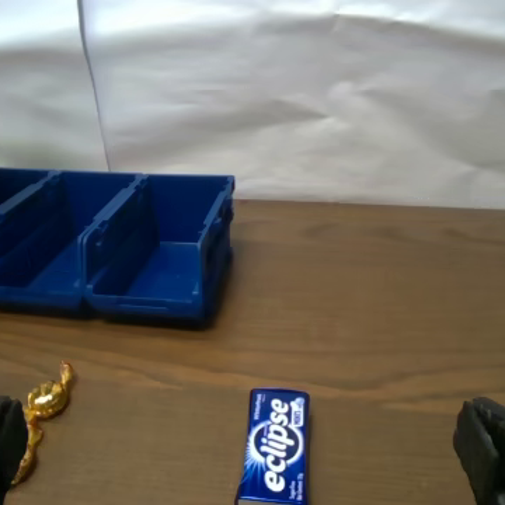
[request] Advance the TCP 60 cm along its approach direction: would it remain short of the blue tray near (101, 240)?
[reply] no
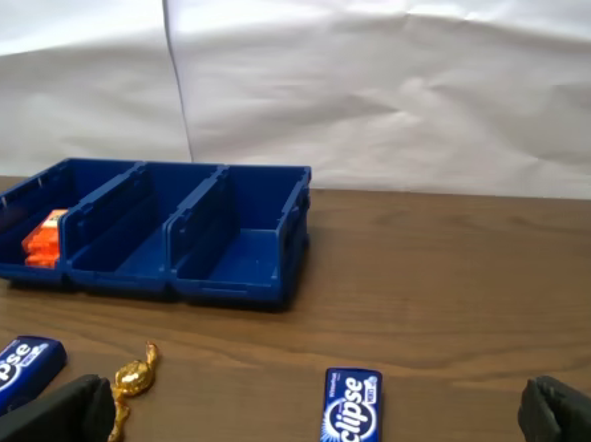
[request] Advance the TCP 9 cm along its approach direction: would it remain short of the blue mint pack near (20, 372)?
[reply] yes
